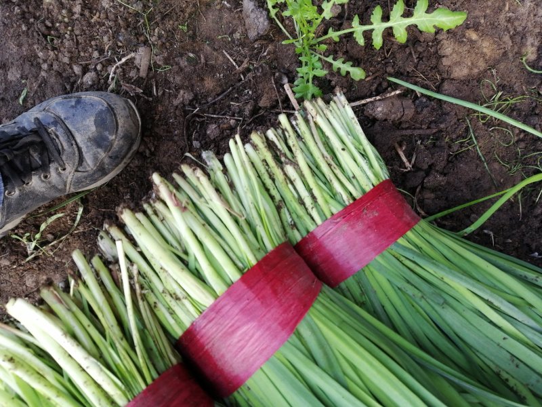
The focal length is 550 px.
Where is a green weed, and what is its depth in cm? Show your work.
Position in the image: (39, 239)
Edges: (26, 248), (82, 214)
Size in pixels = √((82 − 26)² + (248 − 214)²) = 66 px
True size ≈ 7.7 cm
Depth = focal length × true size / size in pixels = 550 × 7.7 / 66 = 64.2 cm
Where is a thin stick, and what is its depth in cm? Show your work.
Position in the image: (376, 98)
Edges: (350, 105), (402, 91)
Size in pixels = √((402 − 350)² + (105 − 91)²) = 54 px
True size ≈ 5.9 cm
Depth = focal length × true size / size in pixels = 550 × 5.9 / 54 = 60.1 cm
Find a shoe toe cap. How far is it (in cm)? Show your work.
Position in the image: (98, 125)
Edges: (56, 98), (132, 148)
Size in pixels = √((132 − 56)² + (148 − 98)²) = 91 px
True size ≈ 10.1 cm
Depth = focal length × true size / size in pixels = 550 × 10.1 / 91 = 61.0 cm
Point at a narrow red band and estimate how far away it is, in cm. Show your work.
Position in the image: (249, 320)
Edges: (200, 376), (303, 262)
Size in pixels = √((303 − 200)² + (376 − 262)²) = 154 px
True size ≈ 12.5 cm
Depth = focal length × true size / size in pixels = 550 × 12.5 / 154 = 44.6 cm
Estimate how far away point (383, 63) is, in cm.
61.8
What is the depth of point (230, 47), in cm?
64.1
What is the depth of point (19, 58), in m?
0.66
